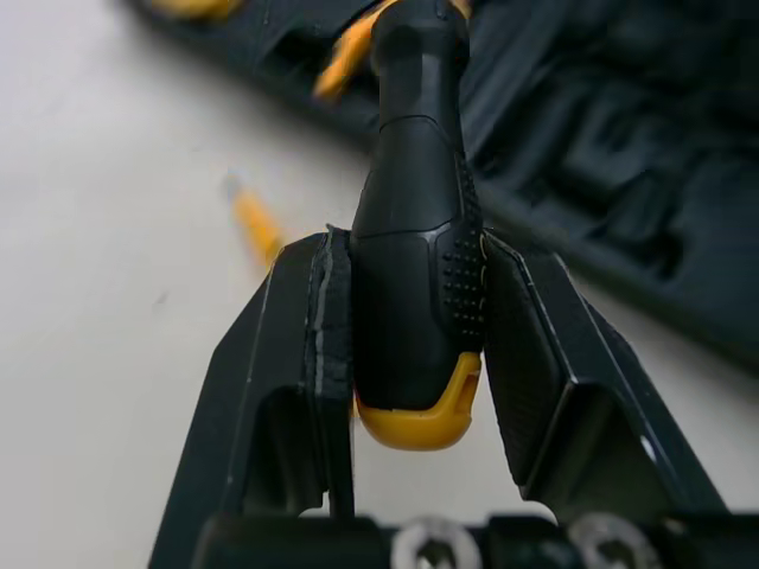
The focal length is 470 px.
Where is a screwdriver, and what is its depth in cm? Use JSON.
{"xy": [418, 263], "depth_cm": 7.9}
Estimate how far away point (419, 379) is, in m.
0.076
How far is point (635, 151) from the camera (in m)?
0.206
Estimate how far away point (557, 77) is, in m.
0.220
